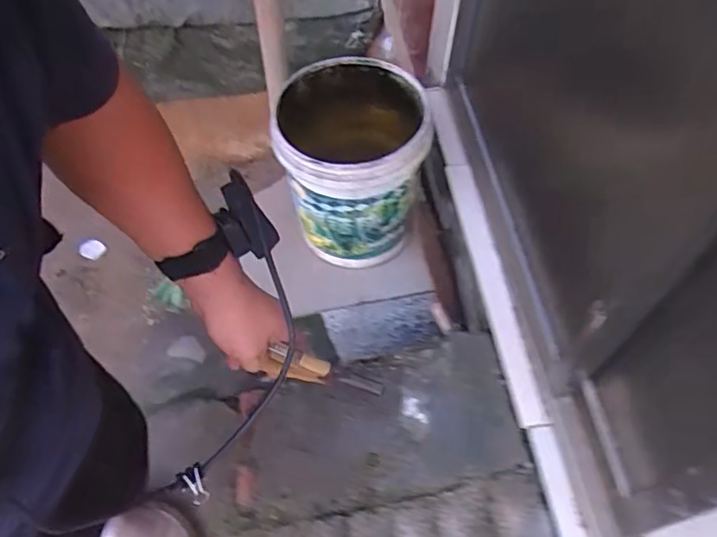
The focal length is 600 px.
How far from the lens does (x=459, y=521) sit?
982 millimetres

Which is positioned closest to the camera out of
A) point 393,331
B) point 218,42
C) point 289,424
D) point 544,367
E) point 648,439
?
point 648,439

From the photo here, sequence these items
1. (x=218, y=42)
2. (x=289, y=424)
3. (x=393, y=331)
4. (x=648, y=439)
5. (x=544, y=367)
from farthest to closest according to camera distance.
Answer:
1. (x=218, y=42)
2. (x=393, y=331)
3. (x=289, y=424)
4. (x=544, y=367)
5. (x=648, y=439)

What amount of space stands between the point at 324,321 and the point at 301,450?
12.26 inches

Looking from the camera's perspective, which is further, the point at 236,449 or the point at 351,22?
the point at 351,22

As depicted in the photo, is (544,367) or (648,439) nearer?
(648,439)

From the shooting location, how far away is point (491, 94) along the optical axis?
135.8 cm

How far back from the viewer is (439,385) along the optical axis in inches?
43.09

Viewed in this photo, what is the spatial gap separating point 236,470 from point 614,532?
0.682m

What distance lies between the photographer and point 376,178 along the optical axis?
110.1cm

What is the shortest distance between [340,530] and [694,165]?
39.35 inches

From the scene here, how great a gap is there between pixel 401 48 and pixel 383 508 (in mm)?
1366

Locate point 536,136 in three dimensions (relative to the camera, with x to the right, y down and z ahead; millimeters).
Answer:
(394, -291, 1325)

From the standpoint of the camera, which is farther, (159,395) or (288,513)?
(159,395)

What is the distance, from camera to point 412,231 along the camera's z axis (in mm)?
1365

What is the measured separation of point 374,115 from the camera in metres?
1.285

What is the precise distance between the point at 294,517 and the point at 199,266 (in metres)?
0.727

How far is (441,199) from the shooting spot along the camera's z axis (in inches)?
54.19

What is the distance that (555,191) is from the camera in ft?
4.654

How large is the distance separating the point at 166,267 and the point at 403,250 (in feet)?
2.930

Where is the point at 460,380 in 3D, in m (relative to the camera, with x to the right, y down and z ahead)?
(0.185, 0.202, 1.084)

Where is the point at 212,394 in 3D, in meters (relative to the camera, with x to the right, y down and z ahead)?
(-0.316, 0.271, 1.295)

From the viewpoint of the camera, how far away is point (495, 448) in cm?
101.7
